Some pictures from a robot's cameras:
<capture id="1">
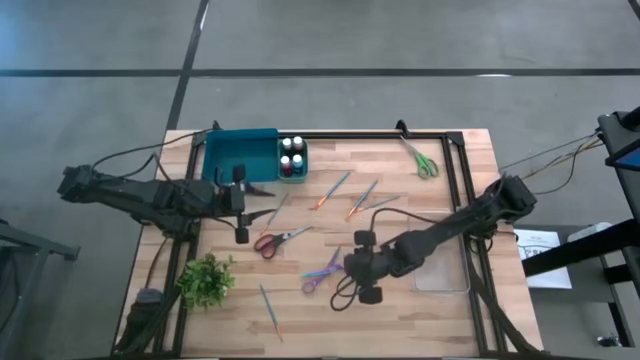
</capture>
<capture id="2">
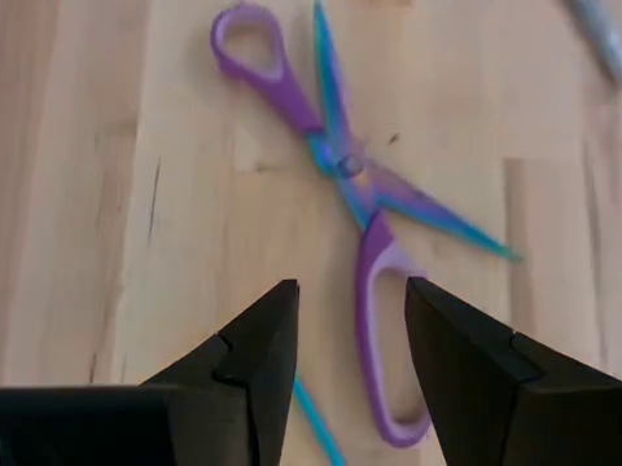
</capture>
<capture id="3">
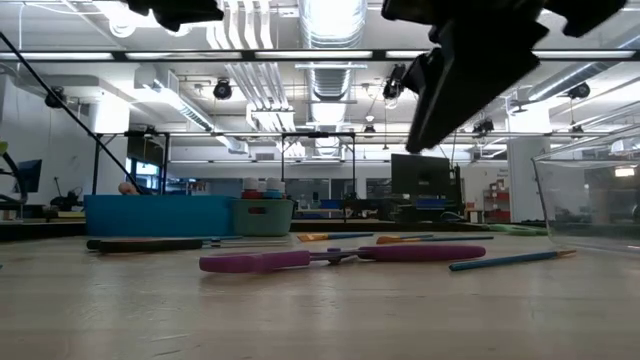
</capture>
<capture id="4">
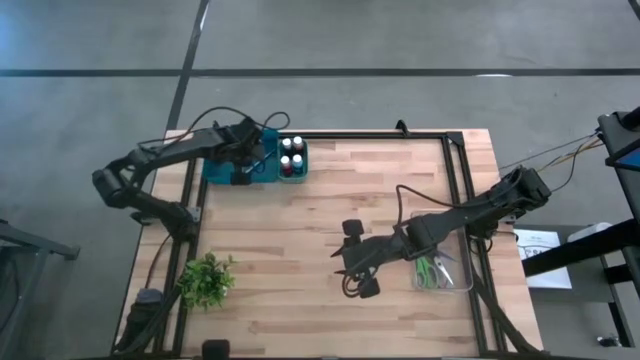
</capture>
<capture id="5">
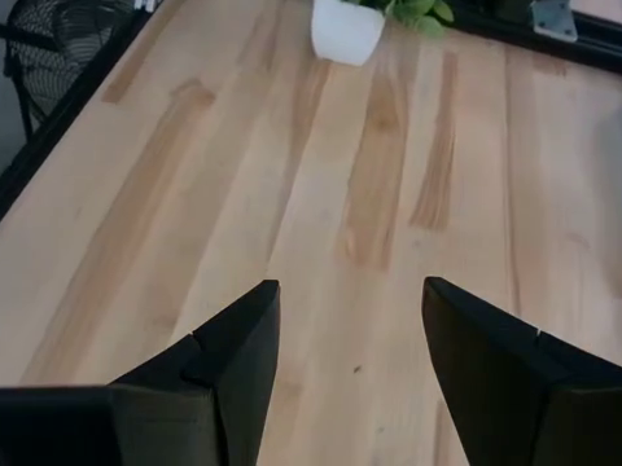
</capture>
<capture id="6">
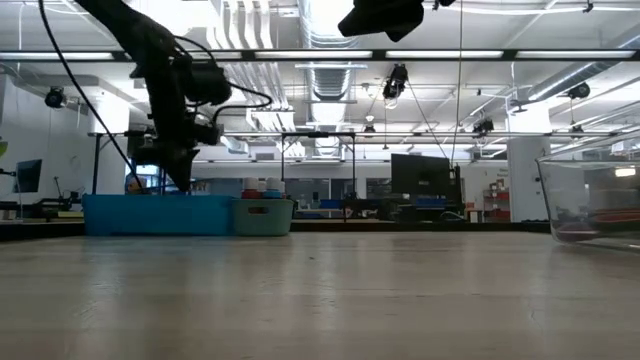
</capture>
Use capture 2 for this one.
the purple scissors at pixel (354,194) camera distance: 196 mm
